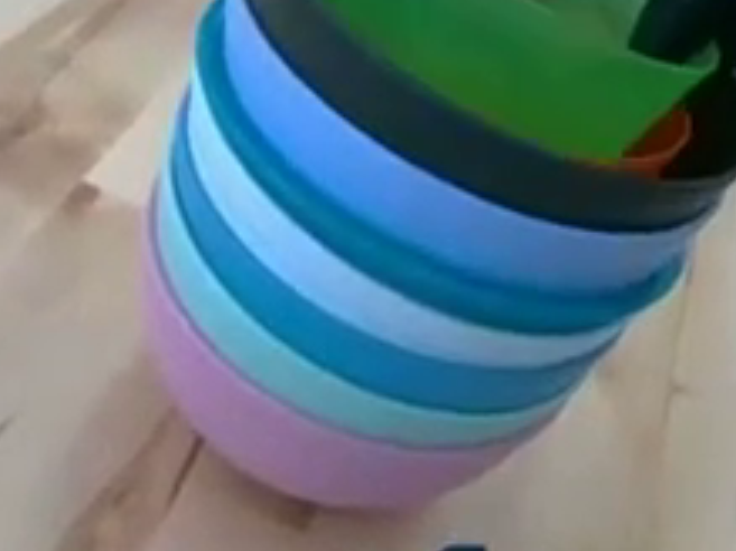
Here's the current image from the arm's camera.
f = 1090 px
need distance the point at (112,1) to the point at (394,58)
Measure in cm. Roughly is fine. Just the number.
32

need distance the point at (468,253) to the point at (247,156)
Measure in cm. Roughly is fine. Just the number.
6

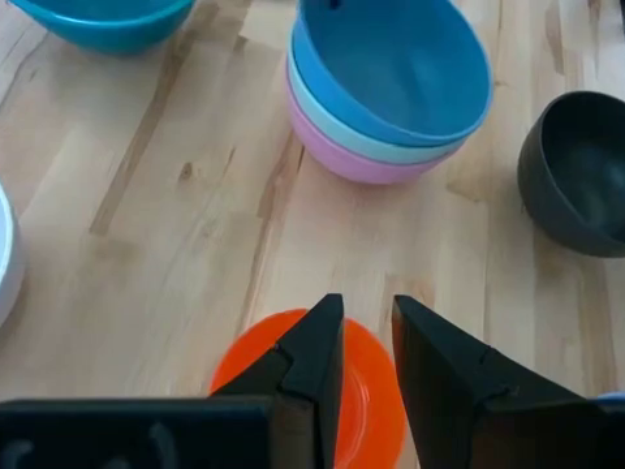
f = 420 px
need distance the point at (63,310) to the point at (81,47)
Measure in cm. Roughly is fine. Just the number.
22

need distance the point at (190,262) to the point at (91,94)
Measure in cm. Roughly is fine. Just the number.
16

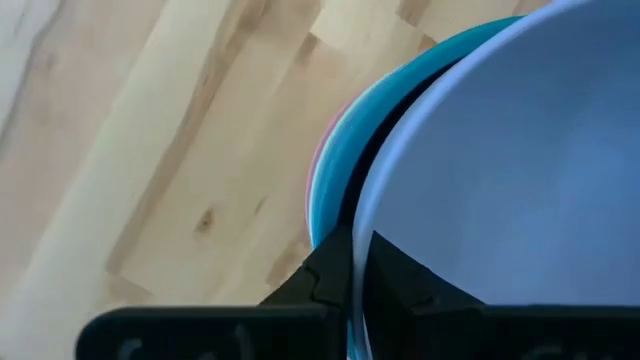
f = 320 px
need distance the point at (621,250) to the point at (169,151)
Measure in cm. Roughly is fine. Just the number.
25

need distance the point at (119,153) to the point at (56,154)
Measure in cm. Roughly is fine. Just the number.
4

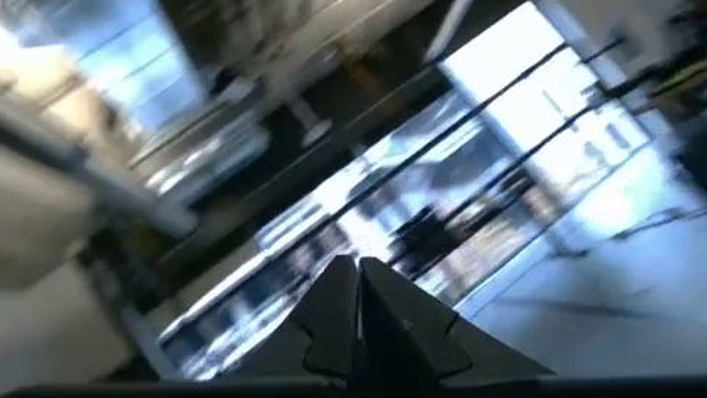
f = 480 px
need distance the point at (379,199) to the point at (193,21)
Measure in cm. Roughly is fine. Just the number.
227

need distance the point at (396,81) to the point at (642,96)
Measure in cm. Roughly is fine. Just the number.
209

